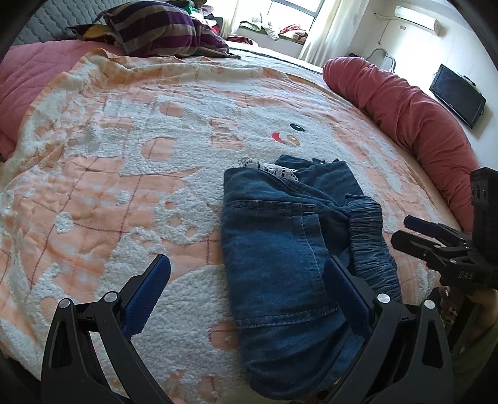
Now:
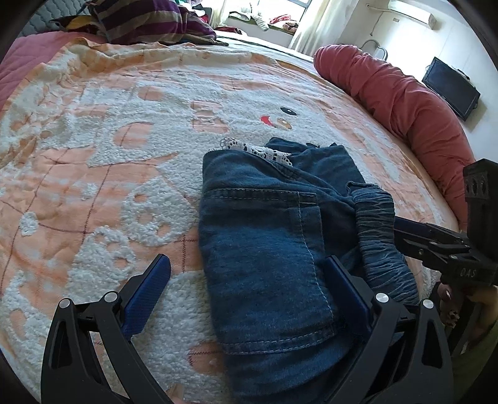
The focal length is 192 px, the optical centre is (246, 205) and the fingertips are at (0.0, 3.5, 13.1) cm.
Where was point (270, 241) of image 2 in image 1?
[277, 241]
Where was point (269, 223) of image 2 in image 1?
[277, 228]
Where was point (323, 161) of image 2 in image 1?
[325, 175]
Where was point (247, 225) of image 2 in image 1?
[259, 229]
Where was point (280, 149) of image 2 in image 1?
[288, 165]
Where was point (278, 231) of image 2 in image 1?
[284, 234]
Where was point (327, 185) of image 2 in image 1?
[328, 197]
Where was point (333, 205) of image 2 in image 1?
[330, 214]
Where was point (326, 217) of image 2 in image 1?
[324, 223]
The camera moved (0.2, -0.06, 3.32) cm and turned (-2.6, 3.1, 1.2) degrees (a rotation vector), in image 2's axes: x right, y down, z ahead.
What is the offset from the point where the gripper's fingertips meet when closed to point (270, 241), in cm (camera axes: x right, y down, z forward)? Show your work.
Same point in image 1: (277, 241)
Lens distortion: too large to triangulate
Estimated depth: about 10.6 cm
Right of the camera = (x - centre x) * depth / focal length = (270 - 246) * 10.6 / 192 = 1.3 cm
Down from the camera = (y - centre y) * depth / focal length = (241 - 205) * 10.6 / 192 = 2.0 cm
From the fingertips = (right, down, depth) - fingertips = (1.3, 2.0, 10.6) - (0.0, 3.5, 13.1) = (1.3, -1.5, -2.5) cm
Between the fingers? no
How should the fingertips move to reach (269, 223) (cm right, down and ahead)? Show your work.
Same point in image 1: (277, 228)
Lens distortion: small
With the camera's turn undone = (277, 228) rotated by (2.6, -3.1, -1.2) degrees = (267, 219)
Disparity in y = 219 - 223 = -4 px, too small to triangulate
Estimated depth: about 11.6 cm
Right of the camera = (x - centre x) * depth / focal length = (269 - 246) * 11.6 / 192 = 1.4 cm
Down from the camera = (y - centre y) * depth / focal length = (223 - 205) * 11.6 / 192 = 1.1 cm
From the fingertips = (right, down, depth) - fingertips = (1.4, 1.1, 11.6) - (0.0, 3.5, 13.1) = (1.4, -2.4, -1.5) cm
Between the fingers? no
